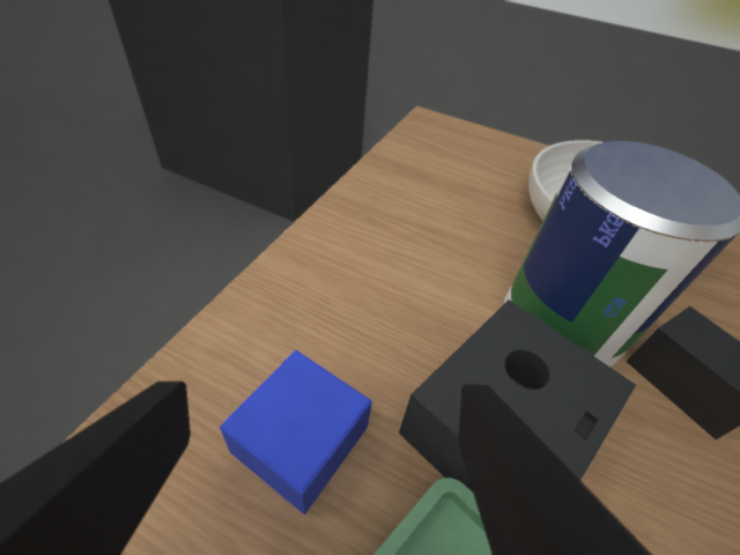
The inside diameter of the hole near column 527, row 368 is 2.1 cm.
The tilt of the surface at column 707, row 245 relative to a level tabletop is 88 degrees.
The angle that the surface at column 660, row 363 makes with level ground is 90 degrees.
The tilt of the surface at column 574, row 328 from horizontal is 90 degrees.
